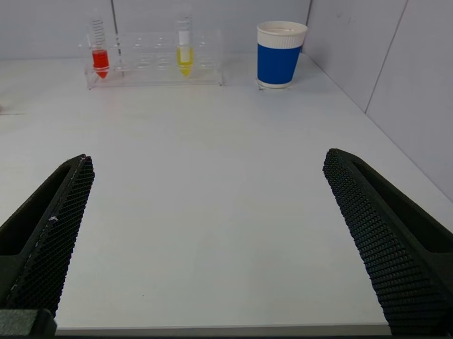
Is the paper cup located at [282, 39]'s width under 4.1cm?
no

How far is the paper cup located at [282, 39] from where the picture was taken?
About 46.0cm.

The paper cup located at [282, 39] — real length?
Best guess, 11.0cm.

